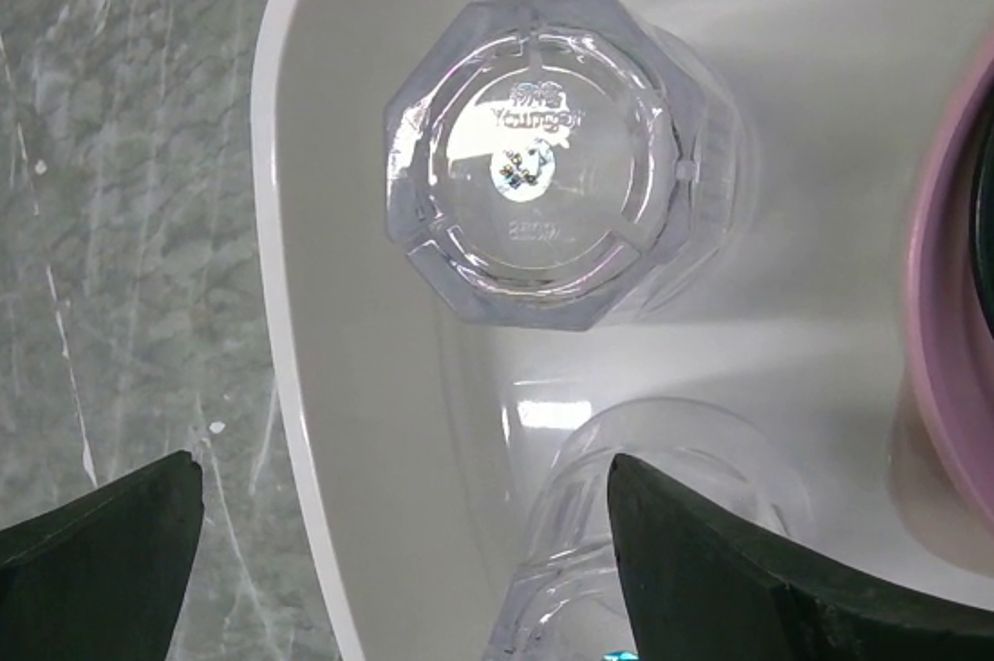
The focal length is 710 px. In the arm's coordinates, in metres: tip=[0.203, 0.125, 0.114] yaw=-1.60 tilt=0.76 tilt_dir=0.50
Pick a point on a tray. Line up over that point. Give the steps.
Tray: at (308, 400)
Where the gripper would land: (549, 370)
Gap right in the picture ≈ -0.042 m
Gap up in the picture ≈ 0.004 m
Picture right, in the arm's axes = (cos(yaw), sin(yaw)) = (cos(-1.60), sin(-1.60)) = (-0.029, -1.000)
Picture up, in the arm's axes = (-sin(yaw), cos(yaw)) = (1.000, -0.029)
Move = gap right × picture right + gap up × picture up = -0.042 × (-0.029, -1.000) + 0.004 × (1.000, -0.029) = (0.005, 0.042) m
Goal = tip + move = (0.203, 0.125) + (0.005, 0.042) = (0.208, 0.167) m
Length of the move = √(0.005² + 0.042²) = 0.042 m
Lined up before moving (within 0.02 m)? 0.042 ≥ 0.02, so no
